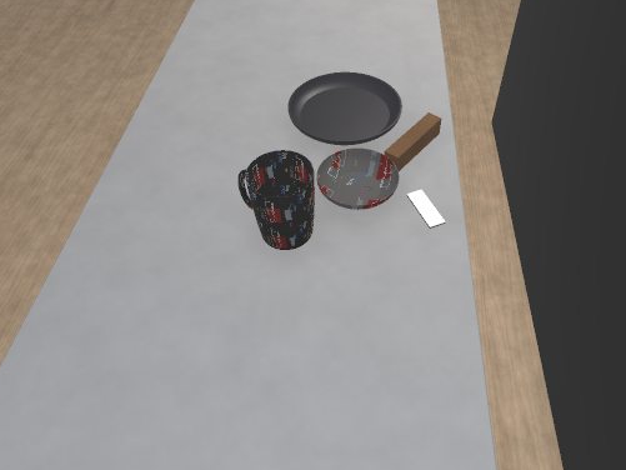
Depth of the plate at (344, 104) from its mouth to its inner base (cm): 2 centimeters
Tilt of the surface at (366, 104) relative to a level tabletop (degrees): 0 deg
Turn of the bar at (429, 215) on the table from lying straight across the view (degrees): 69 deg
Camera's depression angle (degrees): 50 deg
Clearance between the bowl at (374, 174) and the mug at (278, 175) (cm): 3 centimeters
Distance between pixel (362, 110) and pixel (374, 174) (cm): 18 centimeters
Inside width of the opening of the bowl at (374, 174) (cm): 13 centimeters
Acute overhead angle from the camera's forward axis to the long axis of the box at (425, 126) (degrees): 45 deg
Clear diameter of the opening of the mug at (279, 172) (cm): 9 centimeters
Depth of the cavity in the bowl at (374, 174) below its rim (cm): 3 centimeters
